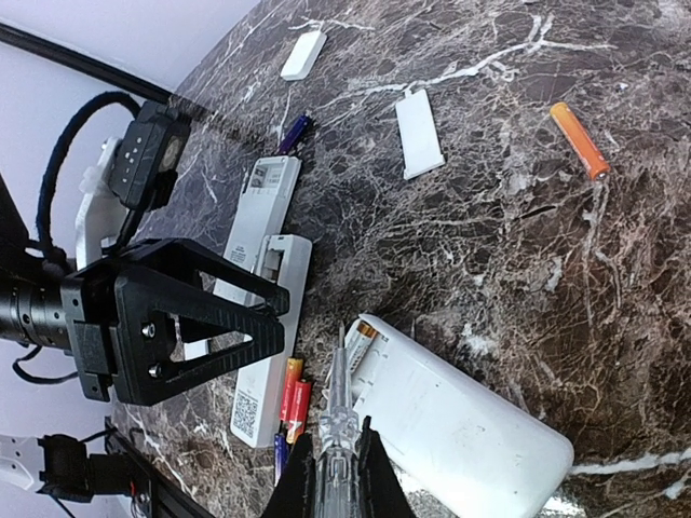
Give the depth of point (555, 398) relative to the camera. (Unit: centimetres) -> 12.9
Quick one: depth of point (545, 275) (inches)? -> 5.7
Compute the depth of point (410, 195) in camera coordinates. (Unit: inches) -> 8.2
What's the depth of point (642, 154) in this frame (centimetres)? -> 12.0
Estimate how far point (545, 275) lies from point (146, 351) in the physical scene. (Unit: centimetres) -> 18.5
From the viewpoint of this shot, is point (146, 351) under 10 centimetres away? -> No
